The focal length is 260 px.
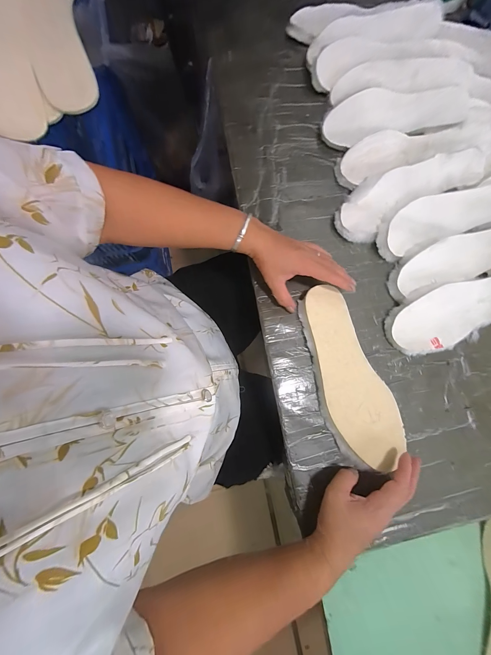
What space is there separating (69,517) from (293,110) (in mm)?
637

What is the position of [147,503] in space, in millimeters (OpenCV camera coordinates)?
(-77, 139, 208)

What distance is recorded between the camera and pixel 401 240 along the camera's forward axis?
0.41 metres

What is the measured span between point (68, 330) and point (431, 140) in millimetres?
635

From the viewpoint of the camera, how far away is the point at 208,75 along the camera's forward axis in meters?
0.47

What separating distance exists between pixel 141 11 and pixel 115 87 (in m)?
0.18

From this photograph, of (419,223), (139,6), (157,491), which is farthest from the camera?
(139,6)

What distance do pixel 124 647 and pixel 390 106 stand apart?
791 mm

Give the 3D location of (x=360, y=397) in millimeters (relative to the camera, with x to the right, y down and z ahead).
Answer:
(162, 99, 357)

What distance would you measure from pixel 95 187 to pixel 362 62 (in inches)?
20.93

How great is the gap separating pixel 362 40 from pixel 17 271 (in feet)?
2.19

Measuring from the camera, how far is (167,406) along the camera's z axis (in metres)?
0.23

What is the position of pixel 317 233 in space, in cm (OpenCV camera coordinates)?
(12.4, -16.1, 42.7)

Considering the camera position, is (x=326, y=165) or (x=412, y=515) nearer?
(x=412, y=515)

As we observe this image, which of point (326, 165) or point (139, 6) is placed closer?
point (326, 165)

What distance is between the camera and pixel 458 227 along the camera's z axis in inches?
16.54

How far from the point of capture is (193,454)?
0.833ft

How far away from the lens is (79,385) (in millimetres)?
196

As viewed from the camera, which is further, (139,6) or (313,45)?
(139,6)

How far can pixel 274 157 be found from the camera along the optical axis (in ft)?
1.45

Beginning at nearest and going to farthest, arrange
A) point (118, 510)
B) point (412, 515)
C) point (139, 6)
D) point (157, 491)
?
point (118, 510)
point (157, 491)
point (412, 515)
point (139, 6)

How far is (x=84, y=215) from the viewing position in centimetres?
26.9

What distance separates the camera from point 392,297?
1.345 ft
